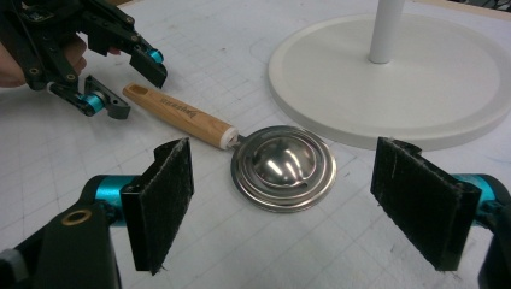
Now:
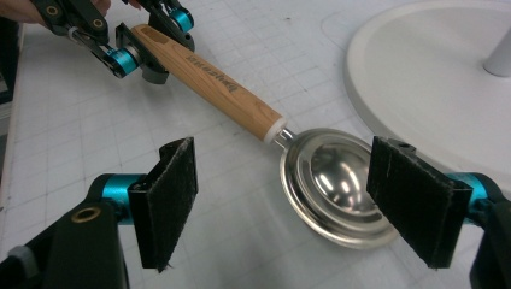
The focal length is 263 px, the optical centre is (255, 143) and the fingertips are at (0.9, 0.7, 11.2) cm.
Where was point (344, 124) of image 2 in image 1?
[270, 118]
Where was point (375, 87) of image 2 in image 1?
[291, 87]
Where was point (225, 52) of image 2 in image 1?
[173, 82]
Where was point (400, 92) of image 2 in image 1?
[311, 87]
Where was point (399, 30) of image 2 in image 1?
[308, 43]
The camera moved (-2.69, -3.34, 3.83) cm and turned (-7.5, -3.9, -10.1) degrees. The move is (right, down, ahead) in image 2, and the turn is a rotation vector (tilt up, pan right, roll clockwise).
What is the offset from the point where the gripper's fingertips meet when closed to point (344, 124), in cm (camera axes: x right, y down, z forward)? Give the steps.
Same point in image 1: (270, 118)
Lens distortion: small
Without the rotation = (270, 118) rotated by (7.5, 3.9, 10.1) degrees = (296, 87)
Disparity in x = 296 - 344 = -48 px
Pixels from centre = 296 - 255 = 41 px
Depth = (focal length * move right - pixels from centre * move ahead) / disparity = (263 * (-2.69) - 41 * 3.83) / (-48) = (-707.47 - 157.03) / (-48) = -864.5 / (-48) = 18.0 cm
Right of the camera = (x - centre x) * depth / focal length = (344 - 255) * 18.0 / 263 = 6.1 cm
Down from the camera = (y - centre y) * depth / focal length = (124 - 143) * 18.0 / 263 = -1.3 cm
From the fingertips = (right, down, depth) - fingertips = (6.1, -1.3, 18.0) - (0.9, 0.7, 11.2) = (5.2, -2.0, 6.8) cm
Between the fingers? no
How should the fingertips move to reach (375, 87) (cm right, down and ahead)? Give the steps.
Same point in image 1: (291, 87)
Lens distortion: small
Without the rotation = (291, 87) rotated by (7.5, 3.9, 10.1) degrees = (324, 58)
Disparity in x = 324 - 375 = -51 px
Pixels from centre = 324 - 255 = 69 px
Depth = (focal length * move right - pixels from centre * move ahead) / disparity = (263 * (-2.69) - 69 * 3.83) / (-51) = (-707.47 - 264.27) / (-51) = -971.74 / (-51) = 19.1 cm
Right of the camera = (x - centre x) * depth / focal length = (375 - 255) * 19.1 / 263 = 8.7 cm
Down from the camera = (y - centre y) * depth / focal length = (87 - 143) * 19.1 / 263 = -4.1 cm
From the fingertips = (right, down, depth) - fingertips = (8.7, -4.1, 19.1) - (0.9, 0.7, 11.2) = (7.8, -4.8, 7.9) cm
Between the fingers? no
